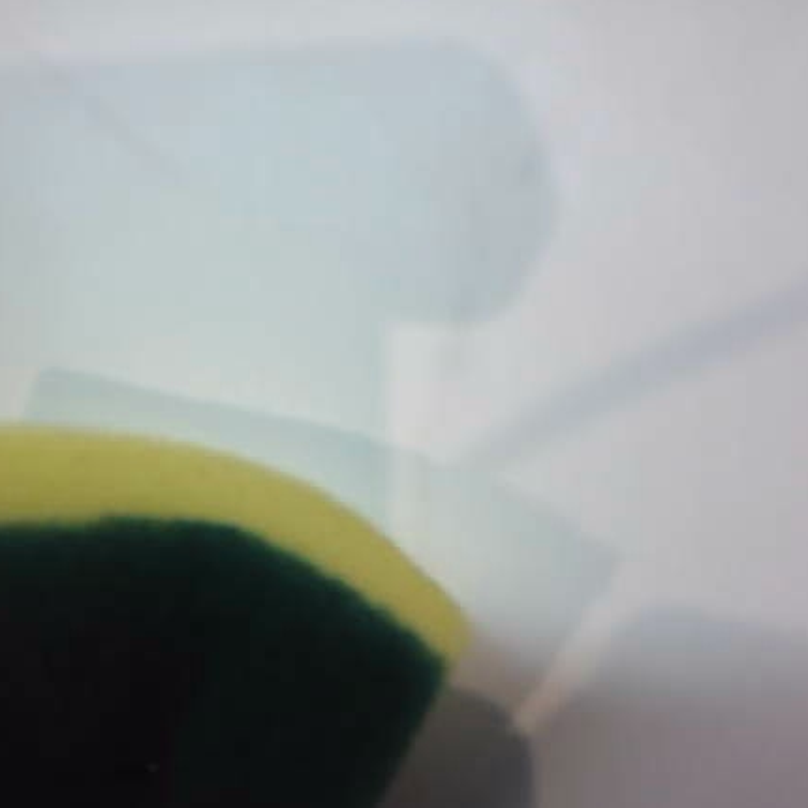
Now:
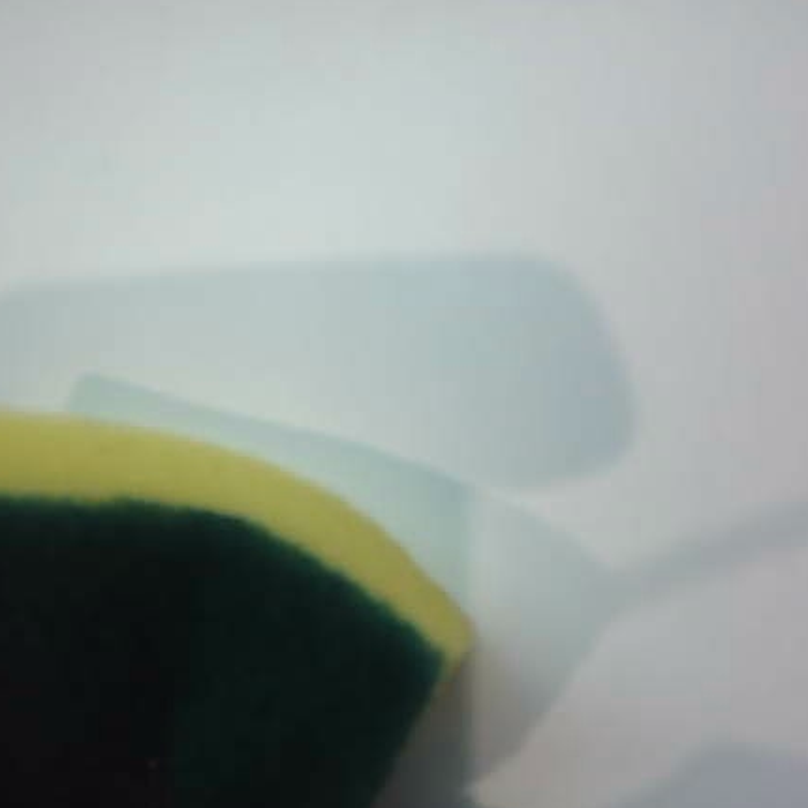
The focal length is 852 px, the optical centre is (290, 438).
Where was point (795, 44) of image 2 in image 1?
out of view
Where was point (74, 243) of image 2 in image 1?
out of view
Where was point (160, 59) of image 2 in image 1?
out of view
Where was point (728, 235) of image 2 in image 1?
out of view
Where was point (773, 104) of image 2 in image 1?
out of view
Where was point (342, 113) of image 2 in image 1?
out of view
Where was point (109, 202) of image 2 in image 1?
out of view
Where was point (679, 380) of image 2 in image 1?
out of view
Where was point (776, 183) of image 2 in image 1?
out of view
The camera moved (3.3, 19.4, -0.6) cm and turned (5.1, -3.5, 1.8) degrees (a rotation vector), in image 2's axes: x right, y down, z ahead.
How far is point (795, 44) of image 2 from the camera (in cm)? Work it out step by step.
Match in image 1: out of view, so can't triangulate
Estimated depth ≈ 7.3 cm
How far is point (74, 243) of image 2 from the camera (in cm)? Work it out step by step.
Match in image 1: out of view, so can't triangulate
Estimated depth ≈ 10.4 cm
